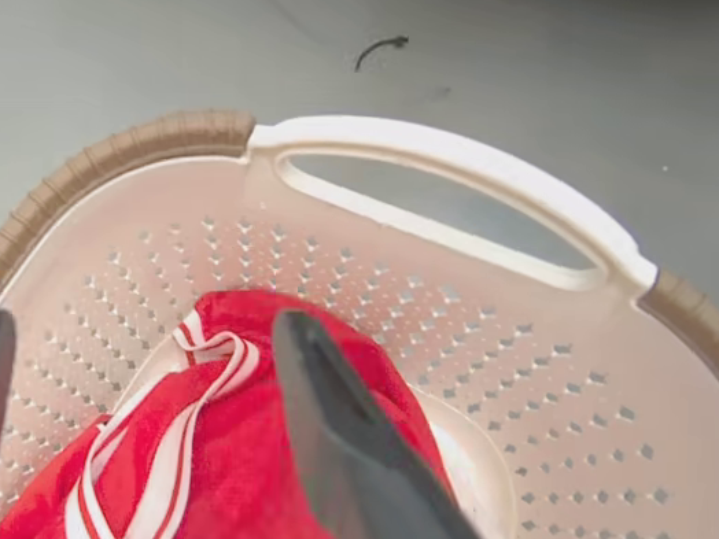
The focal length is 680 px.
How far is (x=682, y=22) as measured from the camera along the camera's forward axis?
0.424 meters

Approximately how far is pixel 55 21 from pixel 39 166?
0.104m

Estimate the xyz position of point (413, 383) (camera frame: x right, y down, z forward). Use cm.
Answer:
(2.3, 5.0, 31.2)

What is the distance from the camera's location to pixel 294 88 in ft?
1.285

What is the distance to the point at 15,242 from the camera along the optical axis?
0.620ft

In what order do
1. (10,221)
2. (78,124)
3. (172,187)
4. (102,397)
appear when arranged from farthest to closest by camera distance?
(78,124) → (102,397) → (172,187) → (10,221)

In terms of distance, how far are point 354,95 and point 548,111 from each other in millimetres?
101

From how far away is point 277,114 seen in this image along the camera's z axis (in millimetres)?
385

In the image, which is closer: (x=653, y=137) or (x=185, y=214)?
(x=185, y=214)

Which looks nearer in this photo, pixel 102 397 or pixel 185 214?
pixel 185 214

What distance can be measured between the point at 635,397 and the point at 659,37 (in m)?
0.264

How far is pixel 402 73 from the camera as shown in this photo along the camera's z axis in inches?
15.78

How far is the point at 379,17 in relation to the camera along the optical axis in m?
0.412

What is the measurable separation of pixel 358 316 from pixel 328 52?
189 millimetres

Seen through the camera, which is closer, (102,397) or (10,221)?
(10,221)

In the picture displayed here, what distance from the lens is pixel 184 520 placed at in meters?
0.242

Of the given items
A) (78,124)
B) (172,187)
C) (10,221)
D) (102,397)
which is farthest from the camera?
(78,124)

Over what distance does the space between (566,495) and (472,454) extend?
0.051 metres

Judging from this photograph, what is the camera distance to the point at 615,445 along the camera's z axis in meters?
0.243

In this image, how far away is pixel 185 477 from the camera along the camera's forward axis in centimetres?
24.9

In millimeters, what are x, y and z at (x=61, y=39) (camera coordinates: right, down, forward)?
(-182, -146, 391)

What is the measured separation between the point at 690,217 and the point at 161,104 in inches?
11.07

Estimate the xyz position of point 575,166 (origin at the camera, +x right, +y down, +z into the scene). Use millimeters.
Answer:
(108, -53, 390)
